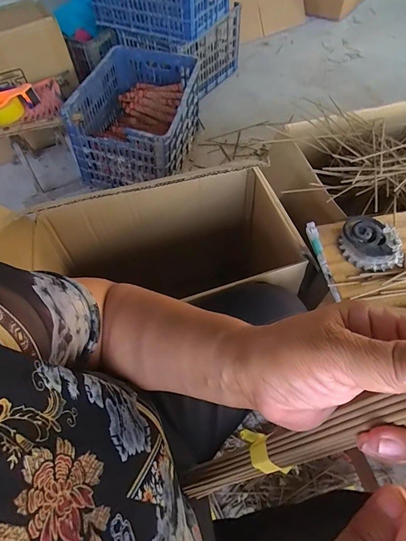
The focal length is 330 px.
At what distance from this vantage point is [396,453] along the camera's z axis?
146 millimetres

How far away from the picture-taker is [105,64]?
1106mm

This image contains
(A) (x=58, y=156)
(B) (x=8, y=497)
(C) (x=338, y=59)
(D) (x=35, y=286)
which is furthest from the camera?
(C) (x=338, y=59)

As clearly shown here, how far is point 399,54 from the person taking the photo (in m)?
1.568

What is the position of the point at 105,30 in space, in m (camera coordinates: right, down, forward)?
(-0.372, -0.915, 1.247)

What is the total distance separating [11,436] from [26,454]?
0.037ft

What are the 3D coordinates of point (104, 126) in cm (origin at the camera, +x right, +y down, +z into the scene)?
(-35.6, -52.0, 118.2)

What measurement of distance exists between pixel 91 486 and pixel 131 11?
1453 millimetres

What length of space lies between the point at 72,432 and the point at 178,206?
0.595 m

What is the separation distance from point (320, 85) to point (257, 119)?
1.149 ft

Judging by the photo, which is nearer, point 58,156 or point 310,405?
point 310,405

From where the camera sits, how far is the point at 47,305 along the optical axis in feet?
0.755

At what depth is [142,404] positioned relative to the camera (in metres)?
0.261

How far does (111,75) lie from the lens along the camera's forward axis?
3.692 ft

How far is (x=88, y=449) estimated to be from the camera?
189 mm

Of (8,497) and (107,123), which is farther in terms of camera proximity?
(107,123)

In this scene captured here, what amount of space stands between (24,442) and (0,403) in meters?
0.023

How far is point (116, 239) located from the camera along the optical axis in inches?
29.88

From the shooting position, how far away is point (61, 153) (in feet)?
4.108

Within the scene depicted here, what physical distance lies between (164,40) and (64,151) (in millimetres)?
551

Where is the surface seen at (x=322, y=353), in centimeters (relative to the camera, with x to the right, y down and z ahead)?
(5.4, 3.8, 14.8)

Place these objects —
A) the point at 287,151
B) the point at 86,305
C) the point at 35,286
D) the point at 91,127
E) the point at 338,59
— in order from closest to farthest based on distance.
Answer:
the point at 35,286 < the point at 86,305 < the point at 287,151 < the point at 91,127 < the point at 338,59

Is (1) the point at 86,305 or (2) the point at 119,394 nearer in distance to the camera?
(2) the point at 119,394
